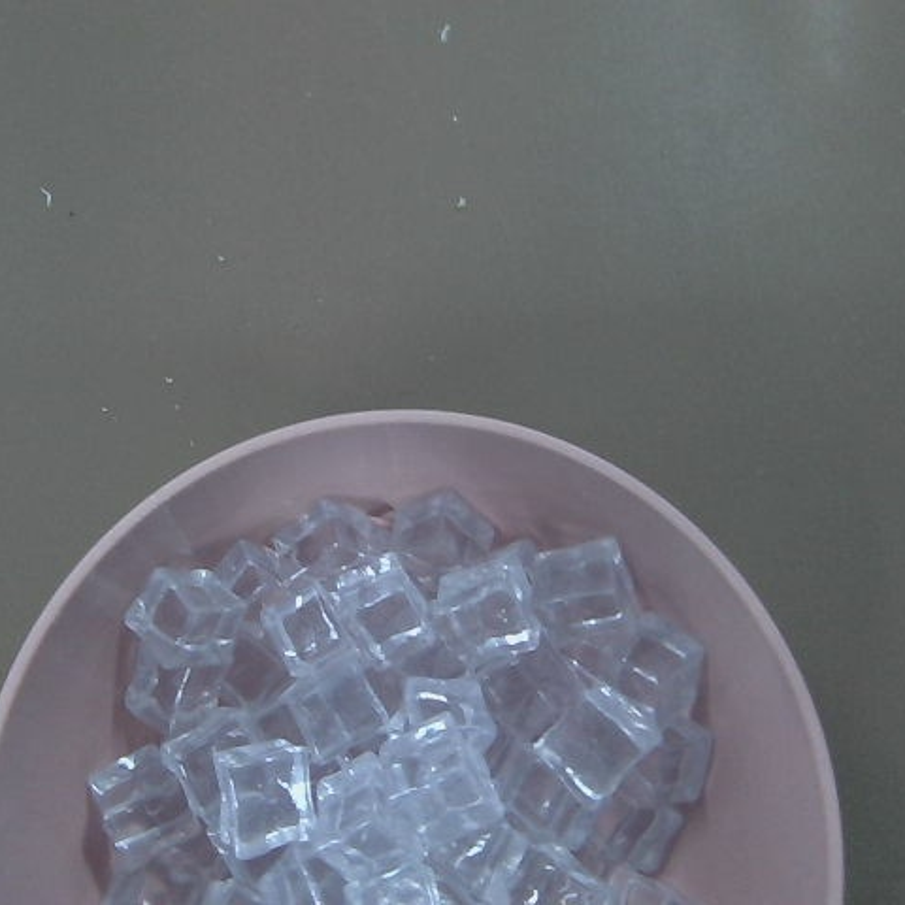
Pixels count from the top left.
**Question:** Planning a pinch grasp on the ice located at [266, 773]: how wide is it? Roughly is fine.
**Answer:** 23 mm

